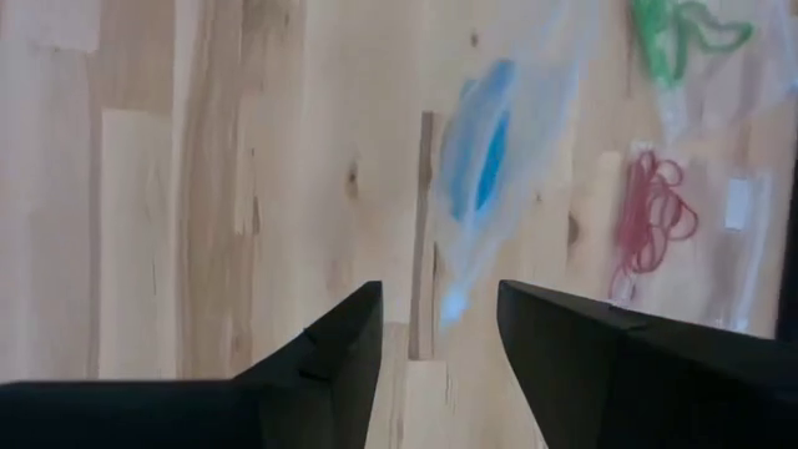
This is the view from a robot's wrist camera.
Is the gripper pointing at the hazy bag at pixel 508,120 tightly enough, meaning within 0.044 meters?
no
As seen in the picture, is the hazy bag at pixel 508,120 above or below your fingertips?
above
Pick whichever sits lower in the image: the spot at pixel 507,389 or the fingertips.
the spot at pixel 507,389
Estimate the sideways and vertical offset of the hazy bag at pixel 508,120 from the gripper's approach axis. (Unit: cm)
7 centimeters right and 2 centimeters up
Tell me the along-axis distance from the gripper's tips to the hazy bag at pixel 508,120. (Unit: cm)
approximately 24 centimeters
